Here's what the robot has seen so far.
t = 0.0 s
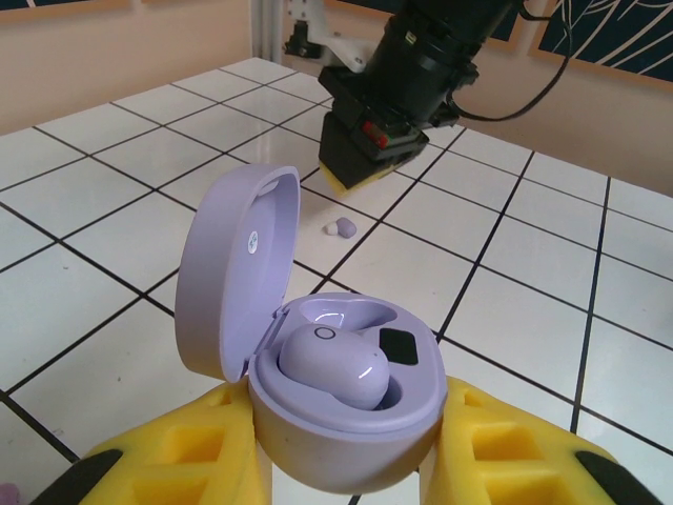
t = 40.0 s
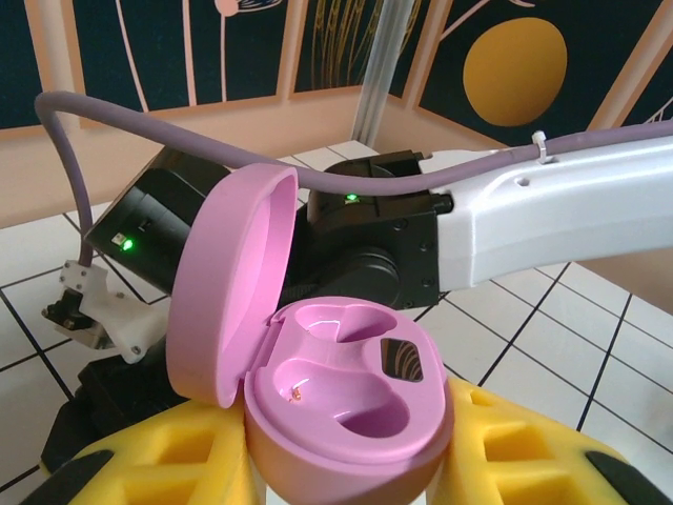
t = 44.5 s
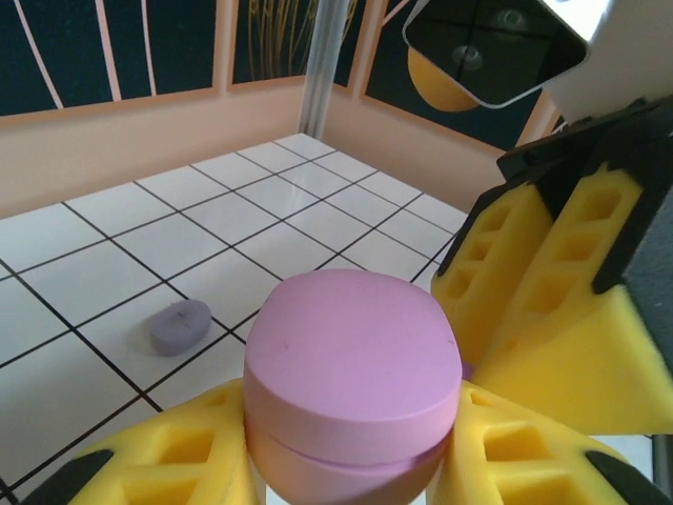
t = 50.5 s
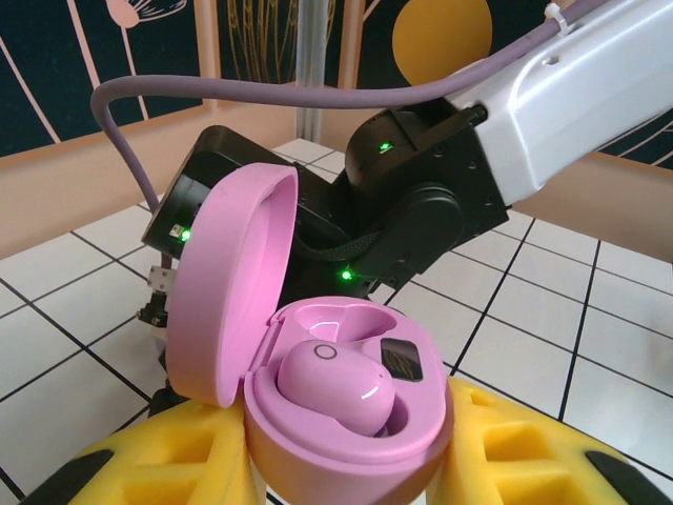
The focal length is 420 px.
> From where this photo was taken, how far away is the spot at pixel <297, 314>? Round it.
about 10 centimetres
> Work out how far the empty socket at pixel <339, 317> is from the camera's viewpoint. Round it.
about 11 centimetres
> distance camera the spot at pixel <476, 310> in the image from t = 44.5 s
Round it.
about 11 centimetres
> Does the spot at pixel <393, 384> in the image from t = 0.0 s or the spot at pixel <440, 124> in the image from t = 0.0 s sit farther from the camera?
the spot at pixel <440, 124> in the image from t = 0.0 s
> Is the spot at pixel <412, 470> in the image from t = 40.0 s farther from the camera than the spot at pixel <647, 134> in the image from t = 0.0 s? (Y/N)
N
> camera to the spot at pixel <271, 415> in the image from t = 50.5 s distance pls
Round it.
about 7 centimetres
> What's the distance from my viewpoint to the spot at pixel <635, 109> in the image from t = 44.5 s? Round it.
about 11 centimetres
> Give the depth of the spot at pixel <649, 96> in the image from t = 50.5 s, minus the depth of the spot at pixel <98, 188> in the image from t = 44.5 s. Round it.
-39 centimetres
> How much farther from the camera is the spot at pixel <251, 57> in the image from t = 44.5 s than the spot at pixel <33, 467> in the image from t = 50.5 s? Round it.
39 centimetres
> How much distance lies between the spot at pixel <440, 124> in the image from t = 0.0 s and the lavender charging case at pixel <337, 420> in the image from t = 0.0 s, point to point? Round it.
about 27 centimetres
